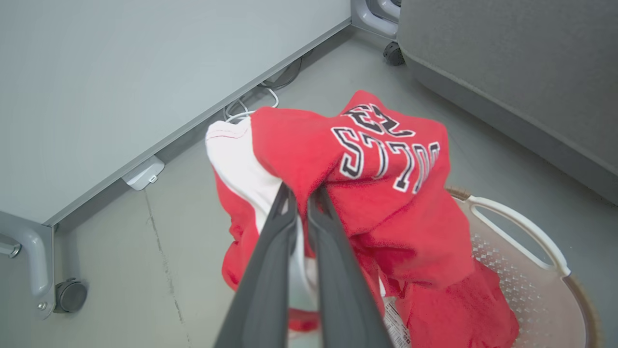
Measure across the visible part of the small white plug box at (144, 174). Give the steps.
Actual size ≈ 9.3 cm
Edges: (129, 185), (162, 162)
Size in pixels = √((162 - 129)² + (185 - 162)²) = 40 px
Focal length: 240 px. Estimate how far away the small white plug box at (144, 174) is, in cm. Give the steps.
Distance from the camera = focal length × actual size / size in pixels = 240 × 9.3 / 40 = 55.8 cm
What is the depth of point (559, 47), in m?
0.270
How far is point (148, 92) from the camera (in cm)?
46.9
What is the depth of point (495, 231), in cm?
27.1
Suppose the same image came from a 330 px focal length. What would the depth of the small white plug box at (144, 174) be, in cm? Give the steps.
Distance from the camera = focal length × actual size / size in pixels = 330 × 9.3 / 40 = 76.7 cm
